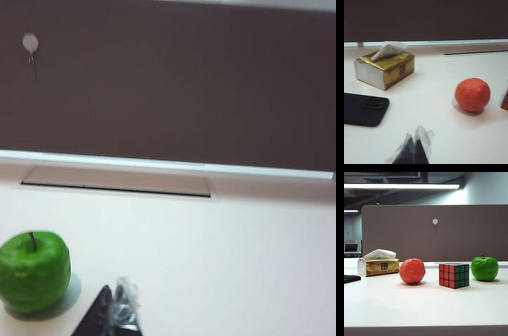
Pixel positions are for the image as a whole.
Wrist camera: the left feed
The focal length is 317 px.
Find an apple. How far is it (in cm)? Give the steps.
Location: (32, 271)
Opposite edges: (26, 232), (35, 312)
Size in pixels = sqrt((35 - 26)^2 + (312 - 232)^2) = 81 px
True size ≈ 8.2 cm
Depth = focal length * true size / size in pixels = 317 * 8.2 / 81 = 32.1 cm
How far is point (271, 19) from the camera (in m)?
0.593
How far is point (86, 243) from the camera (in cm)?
45.5
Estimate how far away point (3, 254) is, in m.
0.320
